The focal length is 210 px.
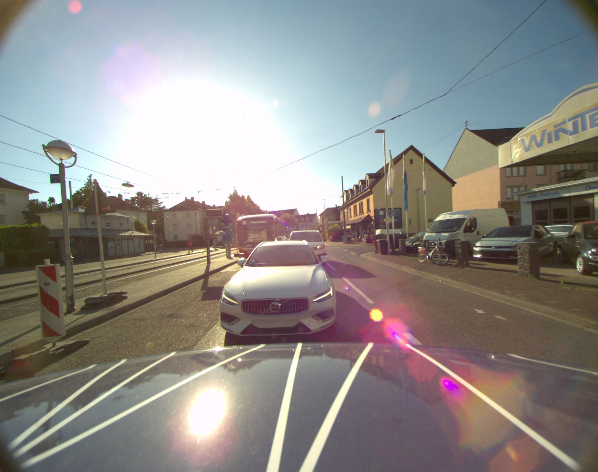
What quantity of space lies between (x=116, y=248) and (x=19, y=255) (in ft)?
30.2

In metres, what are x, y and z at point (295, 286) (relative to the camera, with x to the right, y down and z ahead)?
(-0.07, 0.76, 3.33)

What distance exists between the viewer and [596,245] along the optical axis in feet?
19.0

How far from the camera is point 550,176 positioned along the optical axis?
95.5 feet

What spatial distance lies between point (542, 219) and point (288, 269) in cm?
2308

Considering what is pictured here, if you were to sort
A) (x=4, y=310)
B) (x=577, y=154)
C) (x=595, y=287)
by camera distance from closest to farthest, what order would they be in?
(x=595, y=287) → (x=4, y=310) → (x=577, y=154)

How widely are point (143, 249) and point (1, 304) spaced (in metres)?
28.6

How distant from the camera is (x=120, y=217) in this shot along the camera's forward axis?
2965 cm

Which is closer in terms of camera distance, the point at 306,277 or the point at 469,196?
the point at 306,277

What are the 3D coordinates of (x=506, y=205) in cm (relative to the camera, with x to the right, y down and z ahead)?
(2859, -452, 2916)

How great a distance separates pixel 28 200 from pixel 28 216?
3.97m

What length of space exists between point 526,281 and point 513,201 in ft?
110

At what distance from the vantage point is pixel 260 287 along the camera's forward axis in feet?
10.7

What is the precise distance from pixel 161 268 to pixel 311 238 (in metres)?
9.70

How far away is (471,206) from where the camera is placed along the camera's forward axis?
34.0 metres

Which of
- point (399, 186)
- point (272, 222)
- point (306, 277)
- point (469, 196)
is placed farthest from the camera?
point (469, 196)

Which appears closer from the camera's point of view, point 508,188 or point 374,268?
point 374,268

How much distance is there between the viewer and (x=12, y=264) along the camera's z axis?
17.3 metres

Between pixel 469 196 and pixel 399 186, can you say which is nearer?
pixel 399 186

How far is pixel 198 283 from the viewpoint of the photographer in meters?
8.34

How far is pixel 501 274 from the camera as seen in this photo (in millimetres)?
7275

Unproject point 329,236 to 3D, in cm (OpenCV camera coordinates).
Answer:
(602, -43, 4290)

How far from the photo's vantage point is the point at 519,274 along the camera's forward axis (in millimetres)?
6059
